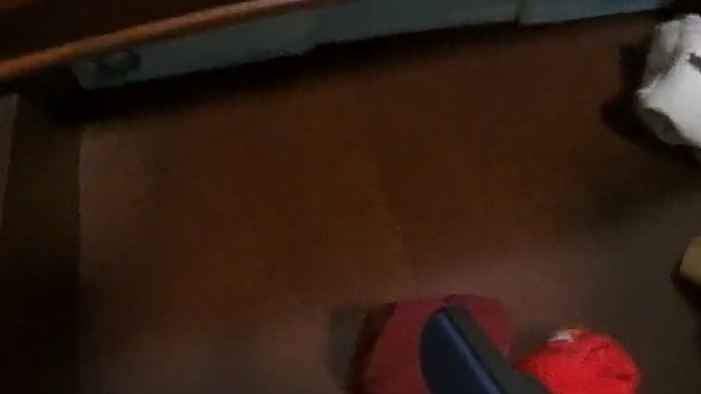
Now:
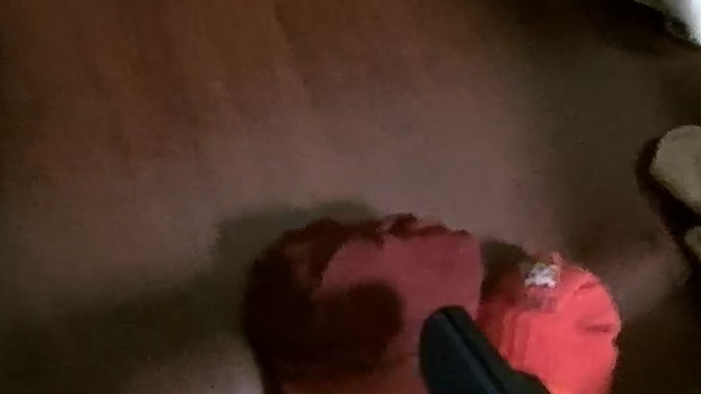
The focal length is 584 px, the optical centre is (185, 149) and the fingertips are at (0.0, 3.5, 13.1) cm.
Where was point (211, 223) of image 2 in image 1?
[326, 311]
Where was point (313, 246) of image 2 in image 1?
[387, 310]
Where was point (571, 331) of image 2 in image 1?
[591, 376]
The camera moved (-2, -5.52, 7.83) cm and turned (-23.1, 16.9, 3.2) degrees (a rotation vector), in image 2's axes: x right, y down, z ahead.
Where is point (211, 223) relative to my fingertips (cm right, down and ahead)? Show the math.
In image 1: (326, 311)
Lens distortion: small
Without the rotation = (326, 311) rotated by (23.1, -16.9, -3.2) degrees = (149, 66)
Shift in y = 66 - 223 = -157 px
Pixels from centre = 66 - 149 = -83 px
Depth = (focal length * move down - pixels from centre * move ahead) / shift = (584 * (-5.52) - (-83) * 7.83) / (-157) = (-3223.68 - (-649.89)) / (-157) = -2573.79 / (-157) = 16.4 cm
Right of the camera = (x - centre x) * depth / focal length = (211 - 185) * 16.4 / 584 = 0.7 cm
Down from the camera = (y - centre y) * depth / focal length = (223 - 149) * 16.4 / 584 = 2.1 cm
Offset = (right, down, depth) - fingertips = (0.7, 2.1, 16.4) - (0.0, 3.5, 13.1) = (0.7, -1.4, 3.3) cm
Between the fingers? no
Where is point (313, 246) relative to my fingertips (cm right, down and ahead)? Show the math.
In image 1: (387, 310)
Lens distortion: noticeable, but triangulation still works here
Without the rotation = (387, 310) rotated by (23.1, -16.9, -3.2) degrees = (204, 61)
Shift in y = 61 - 246 = -185 px
Pixels from centre = 61 - 149 = -88 px
Depth = (focal length * move down - pixels from centre * move ahead) / shift = (584 * (-5.52) - (-88) * 7.83) / (-185) = (-3223.68 - (-689.04)) / (-185) = -2534.64 / (-185) = 13.7 cm
Right of the camera = (x - centre x) * depth / focal length = (313 - 185) * 13.7 / 584 = 3.0 cm
Down from the camera = (y - centre y) * depth / focal length = (246 - 149) * 13.7 / 584 = 2.3 cm
Offset = (right, down, depth) - fingertips = (3.0, 2.3, 13.7) - (0.0, 3.5, 13.1) = (3.0, -1.2, 0.6) cm
Between the fingers? maybe
